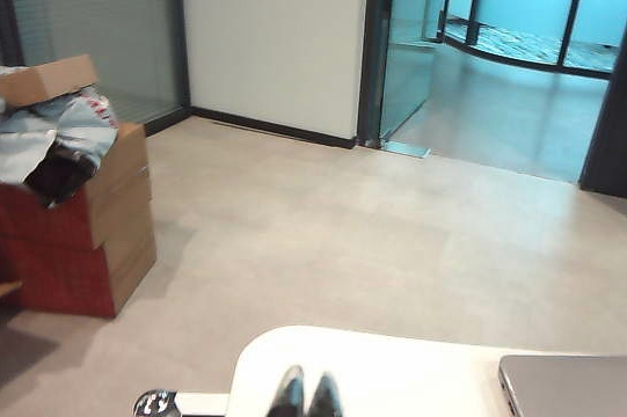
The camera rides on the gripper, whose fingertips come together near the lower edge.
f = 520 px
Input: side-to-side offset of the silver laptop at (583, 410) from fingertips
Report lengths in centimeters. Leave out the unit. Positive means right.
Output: +16.4
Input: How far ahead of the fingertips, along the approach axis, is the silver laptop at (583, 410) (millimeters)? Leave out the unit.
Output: 186
